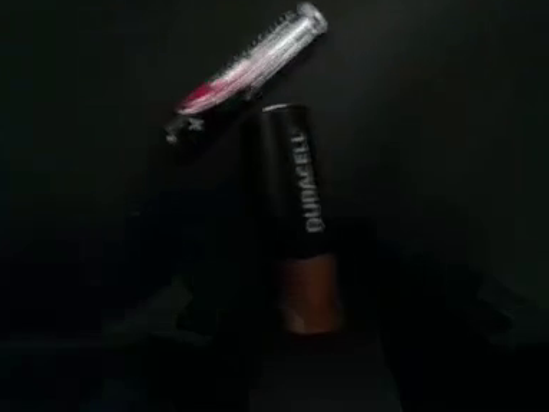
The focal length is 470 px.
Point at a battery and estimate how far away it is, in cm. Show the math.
Location: (220, 101)
Endpoints: (169, 146), (316, 10)
Size in the image = sqrt((316 - 169)**2 + (146 - 10)**2) = 200 px
Real size ~ 4.4 cm
Distance = focal length * real size / size in the image = 470 * 4.4 / 200 = 10.3 cm
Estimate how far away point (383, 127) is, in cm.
11.1
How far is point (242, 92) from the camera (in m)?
0.102
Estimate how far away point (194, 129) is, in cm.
10.4
